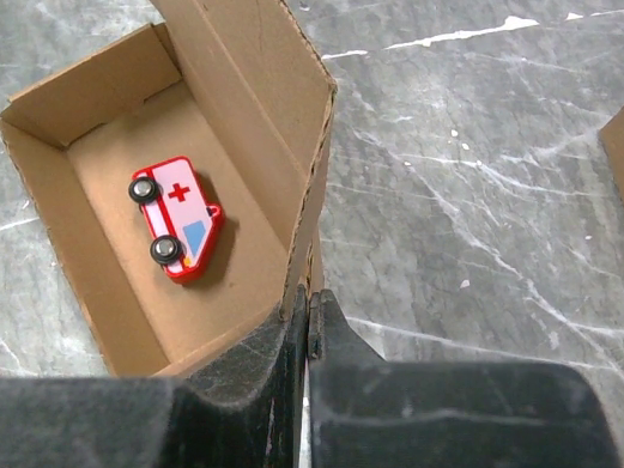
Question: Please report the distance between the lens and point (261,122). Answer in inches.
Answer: 6.5

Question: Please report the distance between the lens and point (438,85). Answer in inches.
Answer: 11.6

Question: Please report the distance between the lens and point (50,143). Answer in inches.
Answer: 11.6

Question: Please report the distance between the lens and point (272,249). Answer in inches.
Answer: 10.8

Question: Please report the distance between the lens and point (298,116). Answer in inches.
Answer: 4.9

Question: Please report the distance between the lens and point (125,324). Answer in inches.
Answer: 9.8

